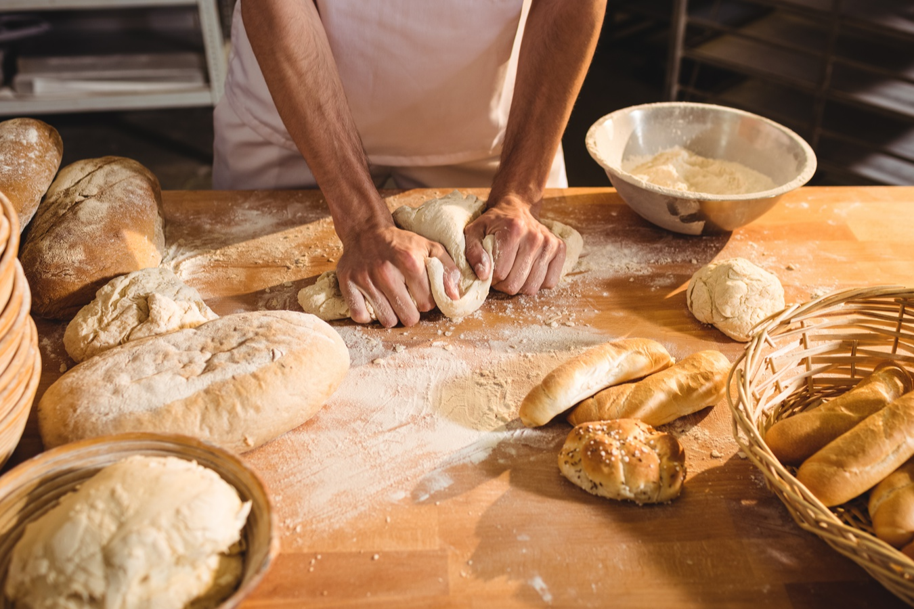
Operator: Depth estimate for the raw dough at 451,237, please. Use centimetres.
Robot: Approximately 112.8 cm
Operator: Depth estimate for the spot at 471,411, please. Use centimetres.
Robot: Approximately 98.7 cm
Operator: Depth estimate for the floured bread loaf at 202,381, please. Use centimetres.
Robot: Approximately 91.5 cm
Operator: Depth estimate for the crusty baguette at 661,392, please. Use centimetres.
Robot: Approximately 95.5 cm
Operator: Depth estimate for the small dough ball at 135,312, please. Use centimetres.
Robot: Approximately 102.1 cm
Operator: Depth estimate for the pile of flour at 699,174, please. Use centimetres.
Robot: Approximately 128.4 cm
